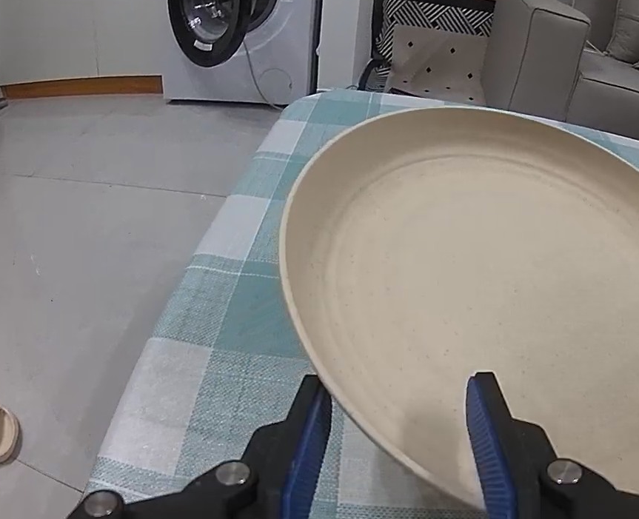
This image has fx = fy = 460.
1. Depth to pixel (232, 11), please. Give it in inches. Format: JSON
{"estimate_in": 48.5}
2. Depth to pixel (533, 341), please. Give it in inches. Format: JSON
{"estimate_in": 5.9}
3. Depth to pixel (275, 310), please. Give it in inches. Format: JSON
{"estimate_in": 10.1}
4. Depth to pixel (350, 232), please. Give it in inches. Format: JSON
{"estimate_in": 6.8}
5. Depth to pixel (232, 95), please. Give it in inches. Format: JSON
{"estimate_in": 63.5}
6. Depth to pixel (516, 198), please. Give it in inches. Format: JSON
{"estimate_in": 7.7}
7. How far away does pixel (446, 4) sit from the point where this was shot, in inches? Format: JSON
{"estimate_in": 67.2}
